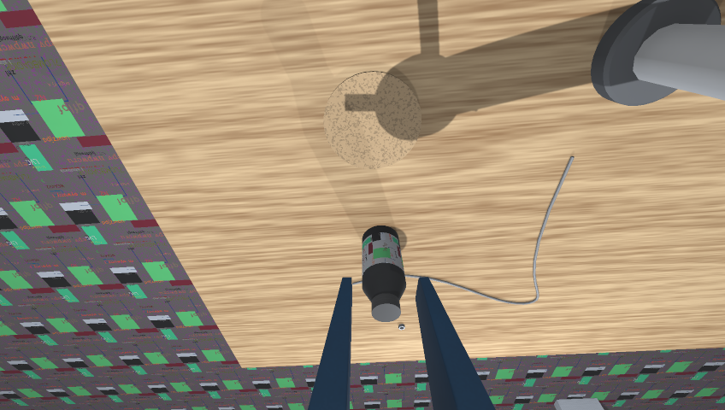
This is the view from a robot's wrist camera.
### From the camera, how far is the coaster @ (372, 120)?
0.299 meters or so.

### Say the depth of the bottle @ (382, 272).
The camera is 0.311 meters from the bottle @ (382, 272).

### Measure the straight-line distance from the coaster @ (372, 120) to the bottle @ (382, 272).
It comes to 0.161 meters.

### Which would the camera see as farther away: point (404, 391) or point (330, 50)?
It's point (404, 391).

